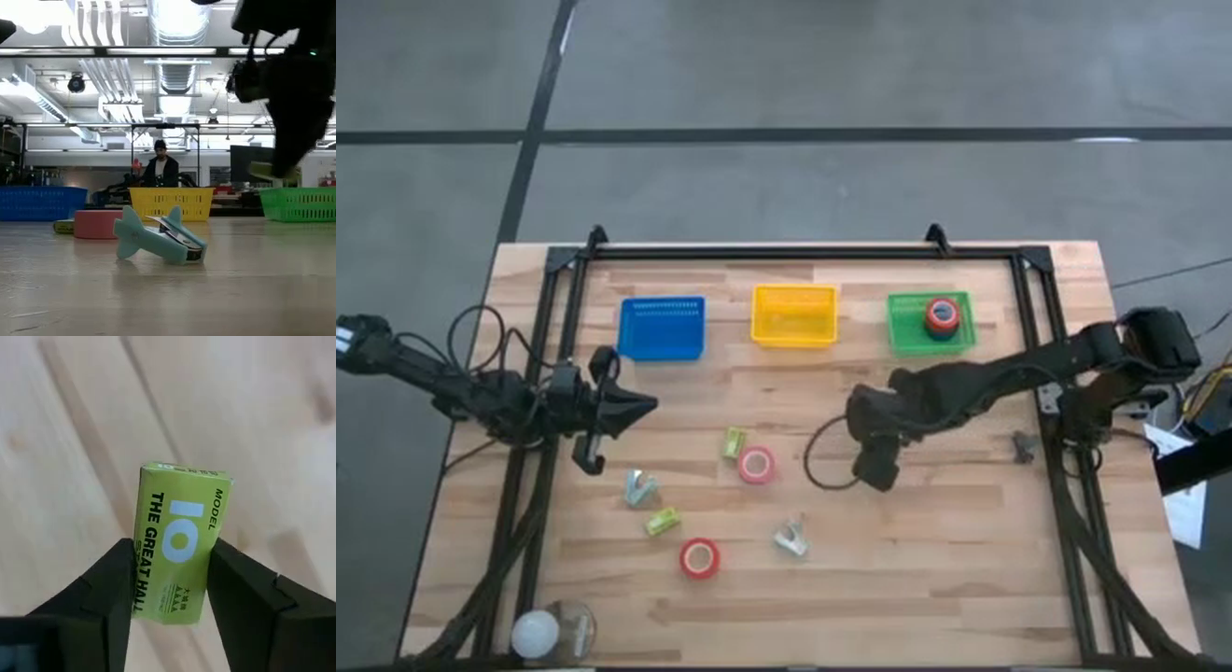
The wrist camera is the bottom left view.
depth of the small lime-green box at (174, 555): 3.7 inches
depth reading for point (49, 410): 6.4 inches
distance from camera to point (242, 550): 6.6 inches
